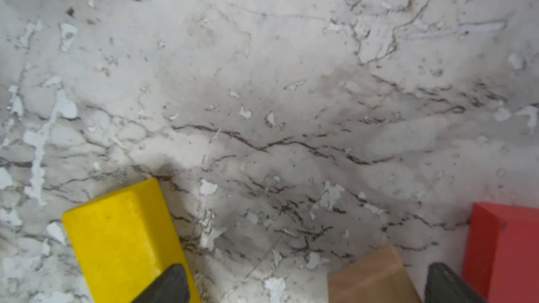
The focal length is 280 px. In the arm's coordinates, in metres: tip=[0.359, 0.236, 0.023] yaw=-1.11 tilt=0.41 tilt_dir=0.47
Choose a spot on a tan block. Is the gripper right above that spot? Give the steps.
Tan block: at (377, 299)
Where the gripper would land: (301, 258)
Gap right in the image ≈ 0.026 m
Gap up in the image ≈ -0.005 m
Image right, in the arm's axes = (cos(yaw), sin(yaw)) = (cos(-1.11), sin(-1.11)) = (0.445, -0.896)
Image up, in the arm's axes = (-sin(yaw), cos(yaw)) = (0.896, 0.445)
Move = gap right · image right + gap up · image up = 0.026 · (0.445, -0.896) + (-0.005) · (0.896, 0.445) = (0.007, -0.026) m
Goal = tip + move = (0.359, 0.236) + (0.007, -0.026) = (0.366, 0.210) m
Distance to move = √(0.007² + (-0.026)²) = 0.027 m
Lined up (within 0.02 m)? 0.027 ≥ 0.02, so no
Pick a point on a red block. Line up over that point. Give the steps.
Red block: at (521, 265)
Where the gripper would land: (301, 258)
Gap right in the image ≈ 0.076 m
Gap up in the image ≈ 0.007 m, ignoring height (the point only appears below the landing spot because of the viewpoint)
Image right, in the arm's axes = (cos(yaw), sin(yaw)) = (cos(-1.11), sin(-1.11)) = (0.445, -0.896)
Image up, in the arm's axes = (-sin(yaw), cos(yaw)) = (0.896, 0.445)
Move = gap right · image right + gap up · image up = 0.076 · (0.445, -0.896) + 0.007 · (0.896, 0.445) = (0.040, -0.065) m
Goal = tip + move = (0.359, 0.236) + (0.040, -0.065) = (0.399, 0.171) m
Distance to move = √(0.040² + (-0.065)²) = 0.076 m
Lined up before the move (within 0.02 m)? 0.076 ≥ 0.02, so no
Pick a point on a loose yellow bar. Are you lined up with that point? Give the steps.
Loose yellow bar: at (133, 256)
Where the gripper would land: (301, 258)
Gap right in the image ≈ -0.058 m
Gap up in the image ≈ 0.009 m
Image right, in the arm's axes = (cos(yaw), sin(yaw)) = (cos(-1.11), sin(-1.11)) = (0.445, -0.896)
Image up, in the arm's axes = (-sin(yaw), cos(yaw)) = (0.896, 0.445)
Move = gap right · image right + gap up · image up = -0.058 · (0.445, -0.896) + 0.009 · (0.896, 0.445) = (-0.018, 0.056) m
Goal = tip + move = (0.359, 0.236) + (-0.018, 0.056) = (0.341, 0.292) m
Distance to move = √((-0.018)² + 0.056²) = 0.059 m
Lined up (within 0.02 m)? 0.059 ≥ 0.02, so no
